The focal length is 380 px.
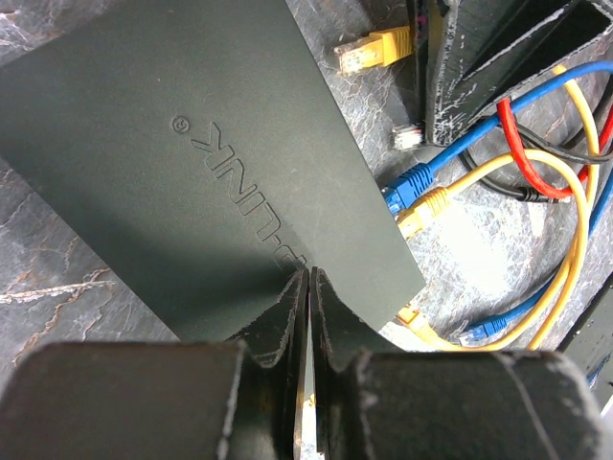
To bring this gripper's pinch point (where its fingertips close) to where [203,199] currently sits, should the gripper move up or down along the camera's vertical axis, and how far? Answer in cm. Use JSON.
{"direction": "up", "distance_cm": 2.9}

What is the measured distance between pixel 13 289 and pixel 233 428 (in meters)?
0.139

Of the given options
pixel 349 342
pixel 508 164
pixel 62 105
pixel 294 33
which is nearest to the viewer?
pixel 349 342

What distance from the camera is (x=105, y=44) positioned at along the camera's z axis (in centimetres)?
10.5

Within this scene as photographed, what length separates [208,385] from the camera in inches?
1.25

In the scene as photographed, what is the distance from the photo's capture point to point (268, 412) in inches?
1.98

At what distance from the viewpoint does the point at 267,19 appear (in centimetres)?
12.4

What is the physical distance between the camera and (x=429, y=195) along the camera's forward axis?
0.187 meters

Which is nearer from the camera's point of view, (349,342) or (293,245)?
(349,342)

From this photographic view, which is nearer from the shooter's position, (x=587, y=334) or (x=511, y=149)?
(x=511, y=149)

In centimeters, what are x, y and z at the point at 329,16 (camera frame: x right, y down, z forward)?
(0.8, -9.3, 16.2)

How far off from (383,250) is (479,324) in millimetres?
123

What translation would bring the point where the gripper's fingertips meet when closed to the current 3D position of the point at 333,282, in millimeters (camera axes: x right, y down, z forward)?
(11, 3, 11)

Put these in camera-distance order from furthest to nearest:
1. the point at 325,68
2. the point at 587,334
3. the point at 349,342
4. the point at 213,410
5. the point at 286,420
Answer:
the point at 587,334, the point at 325,68, the point at 349,342, the point at 286,420, the point at 213,410

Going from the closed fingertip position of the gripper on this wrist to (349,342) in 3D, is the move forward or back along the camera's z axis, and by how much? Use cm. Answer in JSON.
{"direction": "back", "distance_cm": 6.8}

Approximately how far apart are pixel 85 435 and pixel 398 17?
198 mm

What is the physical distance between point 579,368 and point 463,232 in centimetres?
21.4

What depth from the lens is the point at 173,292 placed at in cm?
13.0

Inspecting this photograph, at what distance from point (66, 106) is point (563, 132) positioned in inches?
11.22

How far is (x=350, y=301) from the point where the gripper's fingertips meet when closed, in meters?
0.028

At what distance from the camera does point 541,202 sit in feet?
0.846

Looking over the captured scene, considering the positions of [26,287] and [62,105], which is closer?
[62,105]

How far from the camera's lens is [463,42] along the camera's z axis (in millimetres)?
132

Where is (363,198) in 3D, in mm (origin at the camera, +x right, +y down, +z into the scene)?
(22, -14, 159)

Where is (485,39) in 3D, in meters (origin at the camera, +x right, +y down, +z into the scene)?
(0.062, -0.069, 0.134)

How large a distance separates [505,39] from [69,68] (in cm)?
14.2

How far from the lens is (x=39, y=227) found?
0.424 ft
